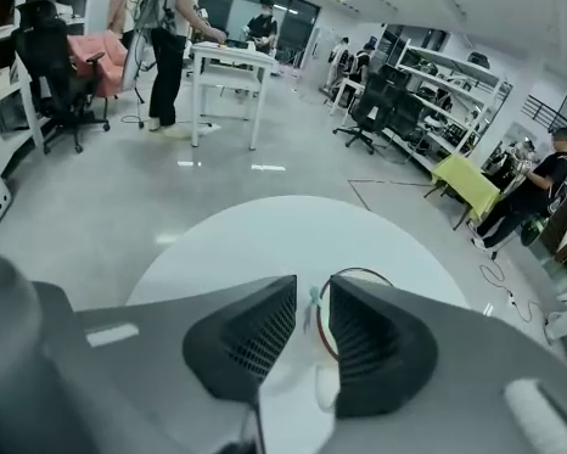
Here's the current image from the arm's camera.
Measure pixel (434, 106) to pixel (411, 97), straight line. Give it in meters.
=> 0.814 meters
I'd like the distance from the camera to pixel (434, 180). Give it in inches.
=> 67.8 inches
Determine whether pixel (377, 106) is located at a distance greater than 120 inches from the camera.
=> No
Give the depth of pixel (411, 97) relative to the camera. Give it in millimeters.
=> 1615 millimeters
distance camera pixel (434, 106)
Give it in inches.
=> 73.9 inches
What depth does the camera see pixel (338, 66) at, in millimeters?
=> 3731 millimeters
